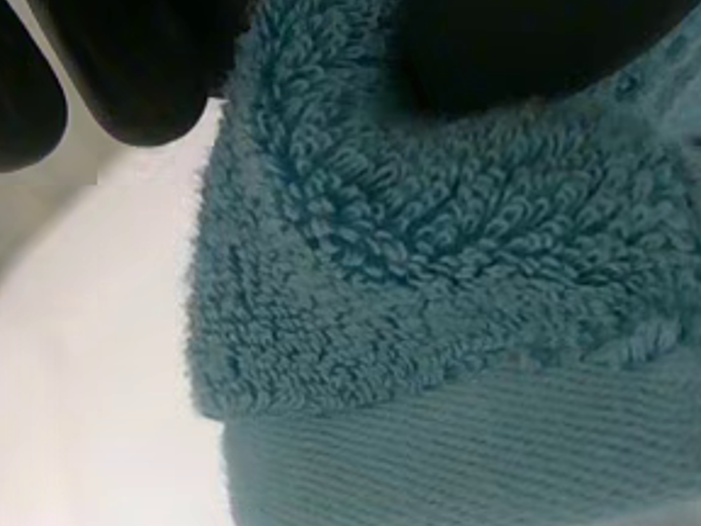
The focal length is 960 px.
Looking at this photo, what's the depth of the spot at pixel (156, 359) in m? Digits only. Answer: 0.520
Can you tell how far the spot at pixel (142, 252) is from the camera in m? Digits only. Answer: 0.619
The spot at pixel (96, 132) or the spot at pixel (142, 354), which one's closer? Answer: spot at pixel (142, 354)
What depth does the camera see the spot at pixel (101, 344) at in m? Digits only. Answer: 0.571
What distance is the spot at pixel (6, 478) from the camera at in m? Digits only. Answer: 0.542
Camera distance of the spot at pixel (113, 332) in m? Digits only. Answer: 0.571
